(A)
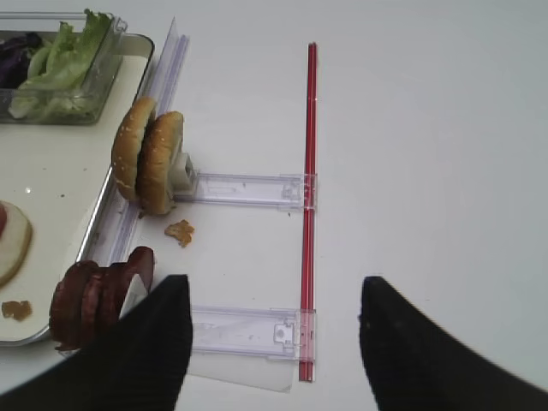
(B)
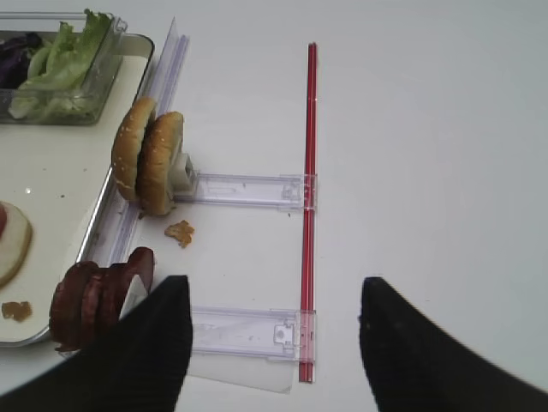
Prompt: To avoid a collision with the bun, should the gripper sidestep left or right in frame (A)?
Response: right

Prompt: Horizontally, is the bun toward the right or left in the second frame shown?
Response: left

